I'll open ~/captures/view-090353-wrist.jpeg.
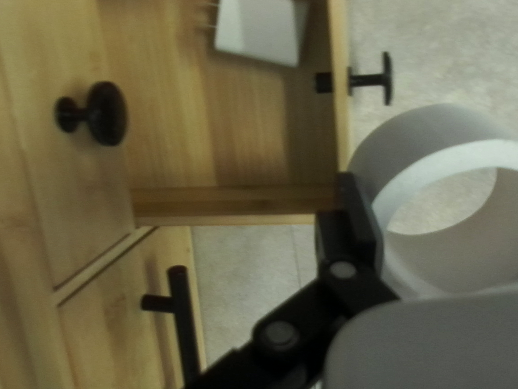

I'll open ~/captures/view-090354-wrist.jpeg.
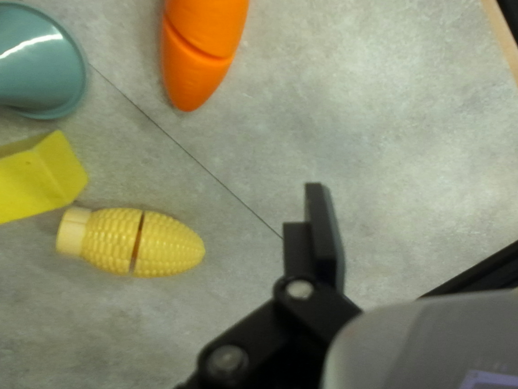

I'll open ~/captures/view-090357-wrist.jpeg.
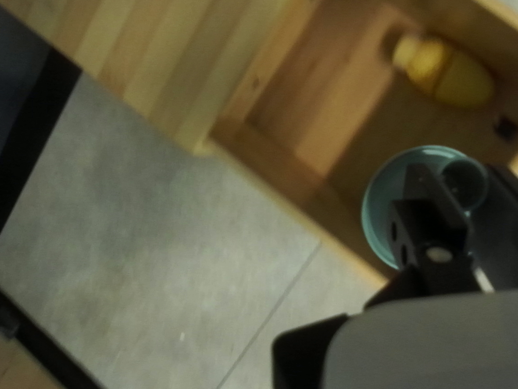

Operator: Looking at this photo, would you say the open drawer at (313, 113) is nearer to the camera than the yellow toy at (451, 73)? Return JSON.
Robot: {"estimate": false}
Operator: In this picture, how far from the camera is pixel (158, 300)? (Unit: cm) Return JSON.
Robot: {"estimate_cm": 49.4}
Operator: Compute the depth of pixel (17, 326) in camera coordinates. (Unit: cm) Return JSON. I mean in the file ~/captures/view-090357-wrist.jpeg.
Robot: {"estimate_cm": 54.5}
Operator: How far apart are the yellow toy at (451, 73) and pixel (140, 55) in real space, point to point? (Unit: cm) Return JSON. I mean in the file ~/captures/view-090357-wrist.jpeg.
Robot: {"estimate_cm": 22.5}
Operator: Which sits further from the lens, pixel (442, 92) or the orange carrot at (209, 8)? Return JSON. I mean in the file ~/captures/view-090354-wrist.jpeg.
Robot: {"estimate": "pixel (442, 92)"}
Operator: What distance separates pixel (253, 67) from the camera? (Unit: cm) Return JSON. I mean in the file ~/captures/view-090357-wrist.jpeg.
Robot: {"estimate_cm": 28.3}
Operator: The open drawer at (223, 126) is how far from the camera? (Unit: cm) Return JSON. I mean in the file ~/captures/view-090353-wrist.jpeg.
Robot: {"estimate_cm": 32.6}
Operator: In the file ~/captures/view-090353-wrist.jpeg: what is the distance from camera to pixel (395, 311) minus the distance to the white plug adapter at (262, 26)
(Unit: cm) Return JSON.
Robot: {"estimate_cm": -19.9}
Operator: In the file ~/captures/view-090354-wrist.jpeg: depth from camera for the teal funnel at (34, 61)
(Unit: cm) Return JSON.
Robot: {"estimate_cm": 20.6}
